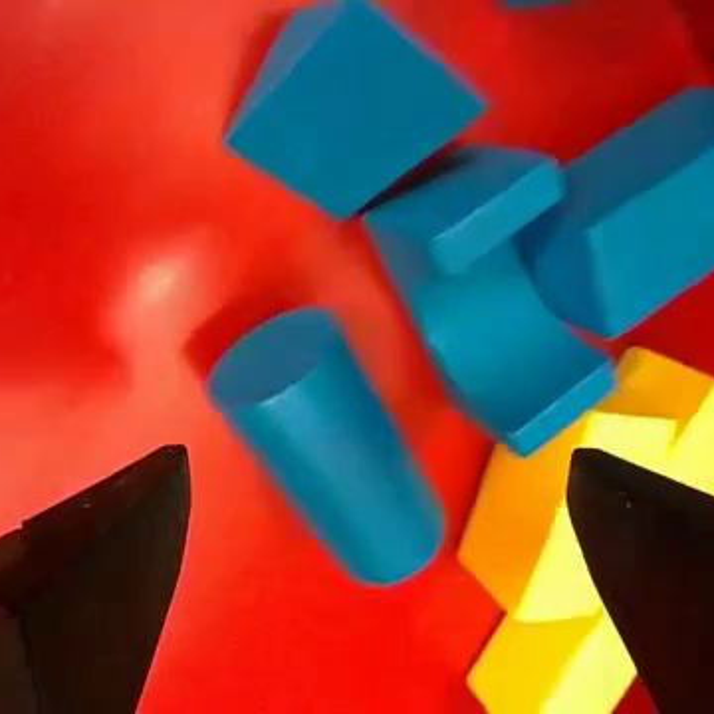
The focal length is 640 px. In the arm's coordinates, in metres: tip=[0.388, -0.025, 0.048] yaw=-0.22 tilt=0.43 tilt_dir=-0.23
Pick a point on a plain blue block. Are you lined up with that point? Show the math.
Plain blue block: at (298, 403)
Going straight down, the gripper lands at: (338, 434)
Gap right in the picture ≈ -0.008 m
Gap up in the picture ≈ 0.008 m
Picture right, in the arm's axes = (cos(yaw), sin(yaw)) = (cos(-0.22), sin(-0.22)) = (0.976, -0.218)
Picture up, in the arm's axes = (-sin(yaw), cos(yaw)) = (0.218, 0.976)
Move = gap right · picture right + gap up · picture up = -0.008 · (0.976, -0.218) + 0.008 · (0.218, 0.976) = (-0.006, 0.010) m
New position = tip + move = (0.388, -0.025) + (-0.006, 0.010) = (0.382, -0.015) m
Length of the move = √((-0.006)² + 0.010²) = 0.012 m
Lined up (within 0.02 m)? 0.012 < 0.02, so yes
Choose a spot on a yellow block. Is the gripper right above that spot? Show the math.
Yellow block: at (552, 667)
Going straight down, the gripper lands at: (338, 434)
Gap right in the picture ≈ 0.078 m
Gap up in the picture ≈ -0.101 m
Picture right, in the arm's axes = (cos(yaw), sin(yaw)) = (cos(-0.22), sin(-0.22)) = (0.976, -0.218)
Picture up, in the arm's axes = (-sin(yaw), cos(yaw)) = (0.218, 0.976)
Move = gap right · picture right + gap up · picture up = 0.078 · (0.976, -0.218) + (-0.101) · (0.218, 0.976) = (0.054, -0.116) m
New position = tip + move = (0.388, -0.025) + (0.054, -0.116) = (0.442, -0.141) m
Length of the move = √(0.054² + (-0.116)²) = 0.128 m
Lined up (within 0.02 m)? 0.128 ≥ 0.02, so no
